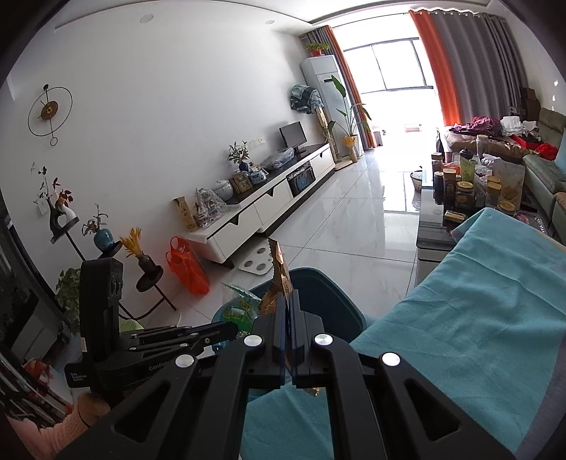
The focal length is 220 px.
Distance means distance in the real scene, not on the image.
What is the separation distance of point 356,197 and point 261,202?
90.8 cm

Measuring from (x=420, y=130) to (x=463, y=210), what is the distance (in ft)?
10.753

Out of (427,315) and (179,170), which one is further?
(179,170)

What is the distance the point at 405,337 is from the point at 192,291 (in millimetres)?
1571

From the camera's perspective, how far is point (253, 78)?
196.0 cm

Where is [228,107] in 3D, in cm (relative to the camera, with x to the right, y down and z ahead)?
(-56.6, -138.2, 181.0)

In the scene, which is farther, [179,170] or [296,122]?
[296,122]

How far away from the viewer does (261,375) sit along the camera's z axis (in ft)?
0.211

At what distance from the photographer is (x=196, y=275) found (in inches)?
57.76

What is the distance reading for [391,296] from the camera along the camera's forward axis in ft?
3.286

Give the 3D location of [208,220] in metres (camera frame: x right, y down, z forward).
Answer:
(-0.604, -0.193, 1.636)

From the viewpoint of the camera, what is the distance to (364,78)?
2.741 m

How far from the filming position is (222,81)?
1.689 metres

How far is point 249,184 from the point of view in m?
1.883

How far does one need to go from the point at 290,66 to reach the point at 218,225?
2648 mm

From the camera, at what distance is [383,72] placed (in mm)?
2548

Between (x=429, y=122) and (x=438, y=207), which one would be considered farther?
(x=429, y=122)

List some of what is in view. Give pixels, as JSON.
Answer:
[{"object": "teal tablecloth", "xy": [478, 301]}]
